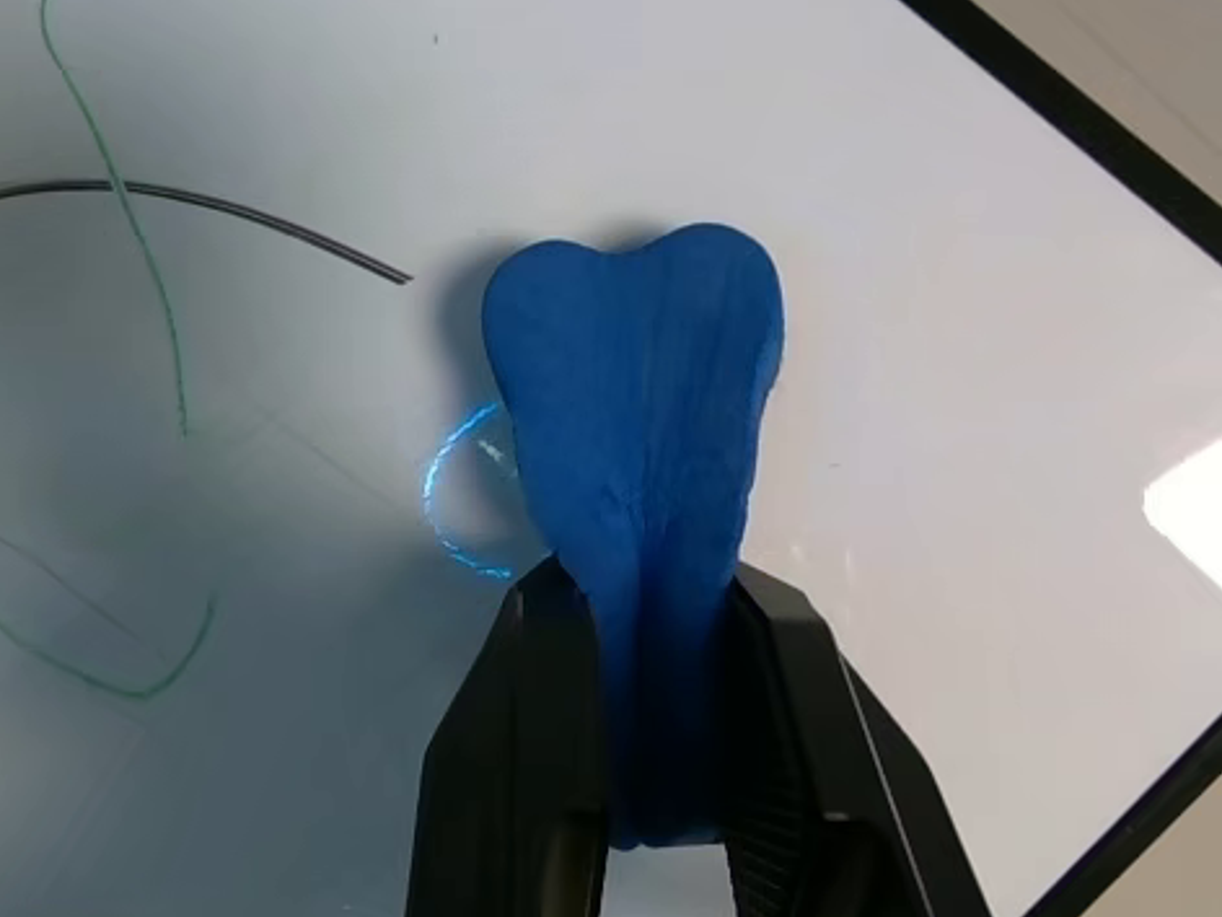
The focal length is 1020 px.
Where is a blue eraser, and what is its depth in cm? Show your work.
Location: (633, 358)
Endpoints: (625, 251), (690, 841)
Size in pixels = √((690 - 625)² + (841 - 251)²) = 594 px
Actual size ≈ 7.3 cm
Distance = focal length · actual size / size in pixels = 1020 · 7.3 / 594 = 12.5 cm
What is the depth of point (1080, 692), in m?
0.173
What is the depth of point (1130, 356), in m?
0.166
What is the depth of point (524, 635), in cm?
10.4
